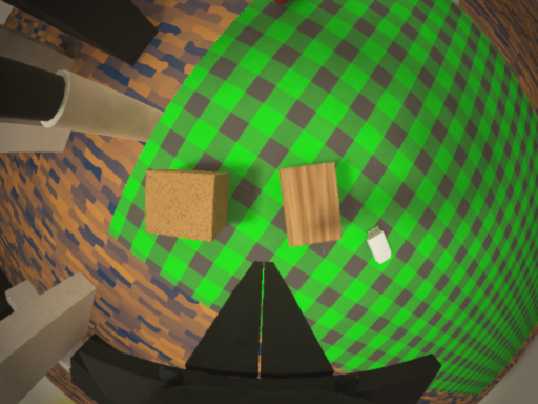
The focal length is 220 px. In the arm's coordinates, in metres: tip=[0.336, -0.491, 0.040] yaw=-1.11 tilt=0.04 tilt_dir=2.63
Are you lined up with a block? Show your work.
Block: pixel (310, 203)
Going straight down, the gripper lands at: (268, 221)
Offset right in the picture ≈ 0.034 m
Offset up in the picture ≈ 0.028 m
Picture right, in the arm's axes = (cos(yaw), sin(yaw)) = (cos(-1.11), sin(-1.11)) = (0.445, -0.896)
Picture up, in the arm's axes = (-sin(yaw), cos(yaw)) = (0.896, 0.445)
Move = offset right × picture right + offset up × picture up = 0.034 × (0.445, -0.896) + 0.028 × (0.896, 0.445) = (0.040, -0.018) m
Goal = tip + move = (0.336, -0.491) + (0.040, -0.018) = (0.376, -0.509) m
Distance to move = √(0.040² + (-0.018)²) = 0.044 m
Lined up (within 0.02 m)? 0.044 ≥ 0.02, so no
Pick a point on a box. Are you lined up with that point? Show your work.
Box: pixel (186, 203)
Going straight down, the gripper lands at: (268, 221)
Offset right in the picture ≈ -0.065 m
Offset up in the picture ≈ 0.024 m
Picture right, in the arm's axes = (cos(yaw), sin(yaw)) = (cos(-1.11), sin(-1.11)) = (0.445, -0.896)
Picture up, in the arm's axes = (-sin(yaw), cos(yaw)) = (0.896, 0.445)
Move = offset right × picture right + offset up × picture up = -0.065 × (0.445, -0.896) + 0.024 × (0.896, 0.445) = (-0.007, 0.069) m
Goal = tip + move = (0.336, -0.491) + (-0.007, 0.069) = (0.329, -0.422) m
Distance to move = √((-0.007)² + 0.069²) = 0.069 m
Lined up (within 0.02 m)? 0.069 ≥ 0.02, so no
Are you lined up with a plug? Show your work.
Plug: pixel (378, 244)
Going straight down, the gripper lands at: (268, 221)
Offset right in the picture ≈ 0.121 m
Offset up in the picture ≈ -0.020 m
Picture right, in the arm's axes = (cos(yaw), sin(yaw)) = (cos(-1.11), sin(-1.11)) = (0.445, -0.896)
Picture up, in the arm's axes = (-sin(yaw), cos(yaw)) = (0.896, 0.445)
Move = offset right × picture right + offset up × picture up = 0.121 × (0.445, -0.896) + (-0.020) × (0.896, 0.445) = (0.036, -0.117) m
Goal = tip + move = (0.336, -0.491) + (0.036, -0.117) = (0.372, -0.608) m
Distance to move = √(0.036² + (-0.117)²) = 0.122 m
Lined up (within 0.02 m)? 0.122 ≥ 0.02, so no
